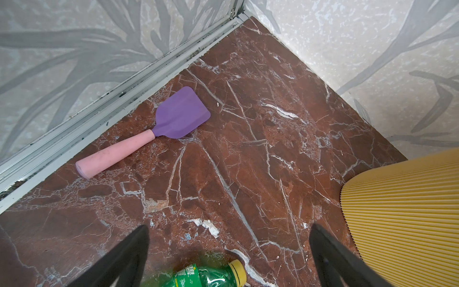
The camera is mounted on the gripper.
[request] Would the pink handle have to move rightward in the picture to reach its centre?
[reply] yes
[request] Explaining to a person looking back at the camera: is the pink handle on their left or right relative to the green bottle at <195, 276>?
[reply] right
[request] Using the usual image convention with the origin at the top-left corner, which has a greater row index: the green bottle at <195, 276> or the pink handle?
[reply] the green bottle
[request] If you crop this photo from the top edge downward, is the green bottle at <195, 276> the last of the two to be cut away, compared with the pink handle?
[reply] yes
